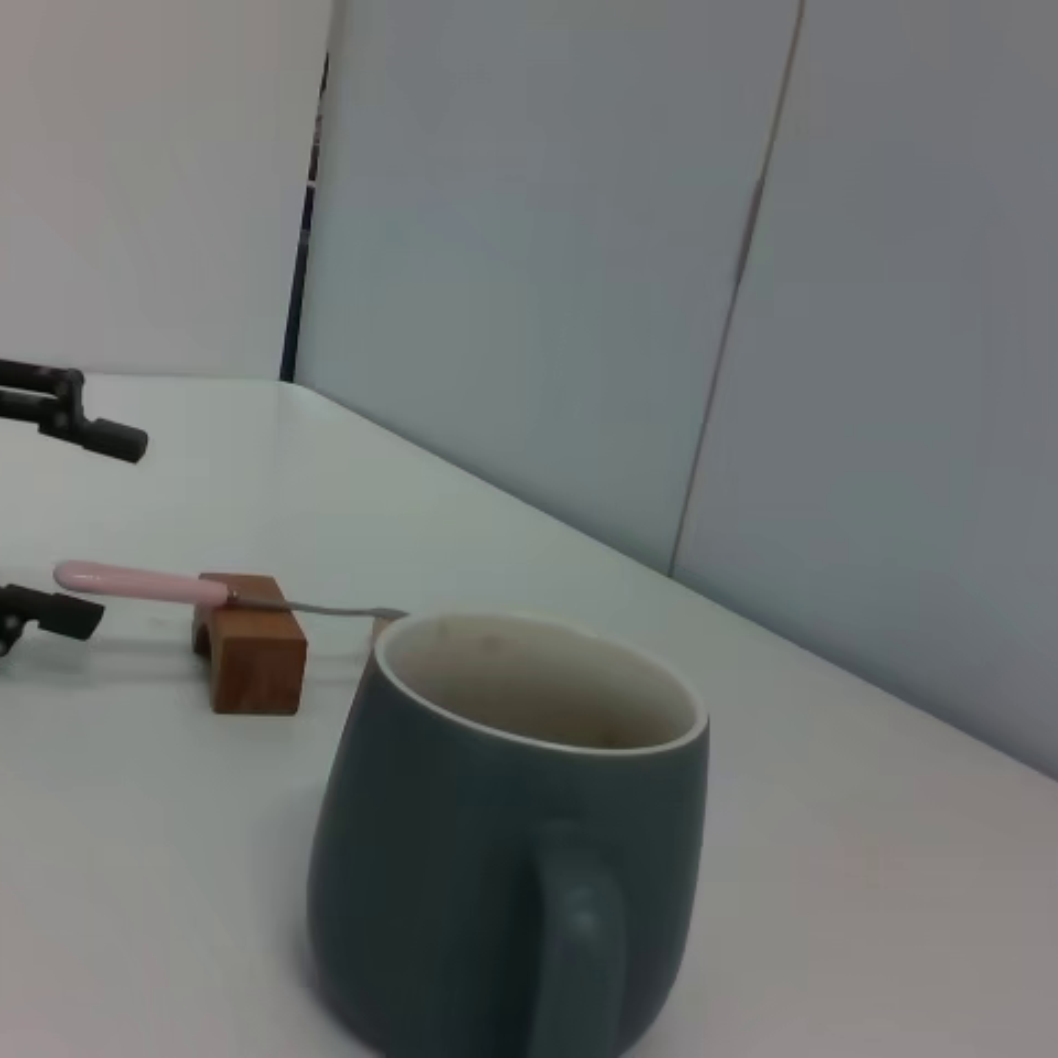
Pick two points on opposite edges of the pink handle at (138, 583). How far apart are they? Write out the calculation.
True size ≈ 6.0 cm
Edge pixels: (55, 574), (228, 593)
Size in the image = √((228 - 55)² + (593 - 574)²) = 174 px
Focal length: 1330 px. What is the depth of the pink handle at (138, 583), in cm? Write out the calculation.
Distance from the camera = focal length · true size / size in the image = 1330 · 6.0 / 174 = 45.9 cm
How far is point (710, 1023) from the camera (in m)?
0.340
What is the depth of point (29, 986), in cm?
31.0
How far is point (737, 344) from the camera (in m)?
0.652
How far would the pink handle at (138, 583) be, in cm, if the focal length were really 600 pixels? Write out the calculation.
Distance from the camera = focal length · true size / size in the image = 600 · 6.0 / 174 = 20.7 cm
